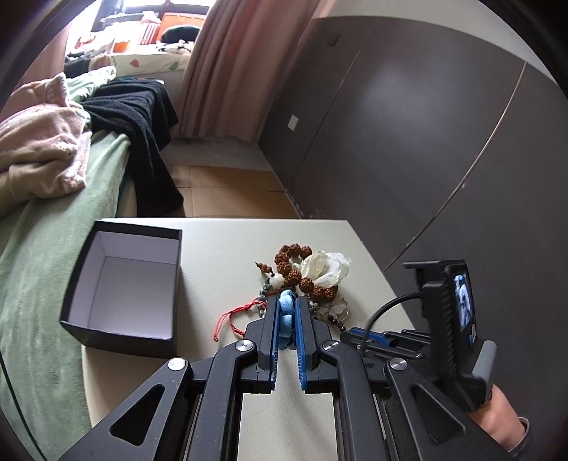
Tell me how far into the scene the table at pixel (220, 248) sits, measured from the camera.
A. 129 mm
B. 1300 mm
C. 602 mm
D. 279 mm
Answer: D.
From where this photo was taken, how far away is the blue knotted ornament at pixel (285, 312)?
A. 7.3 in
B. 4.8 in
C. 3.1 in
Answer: B.
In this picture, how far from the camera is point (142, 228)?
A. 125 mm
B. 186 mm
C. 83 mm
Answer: B.
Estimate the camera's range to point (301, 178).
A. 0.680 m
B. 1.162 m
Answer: B.
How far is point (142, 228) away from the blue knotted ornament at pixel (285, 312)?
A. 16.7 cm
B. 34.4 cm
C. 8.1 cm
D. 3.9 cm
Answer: A.
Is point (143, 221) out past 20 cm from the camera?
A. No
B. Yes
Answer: B.
